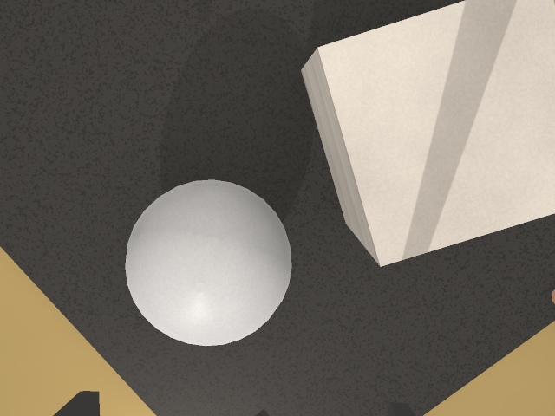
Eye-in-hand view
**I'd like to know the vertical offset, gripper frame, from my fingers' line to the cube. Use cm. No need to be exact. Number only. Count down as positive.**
-7

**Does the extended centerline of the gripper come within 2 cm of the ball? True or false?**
false

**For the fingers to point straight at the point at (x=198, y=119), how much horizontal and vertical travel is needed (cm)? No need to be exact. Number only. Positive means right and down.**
-2, -7

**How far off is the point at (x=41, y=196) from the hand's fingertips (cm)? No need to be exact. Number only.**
12

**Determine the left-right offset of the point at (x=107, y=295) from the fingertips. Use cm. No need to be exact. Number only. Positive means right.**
-6

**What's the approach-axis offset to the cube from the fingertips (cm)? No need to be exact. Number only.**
2

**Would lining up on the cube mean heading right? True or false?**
true

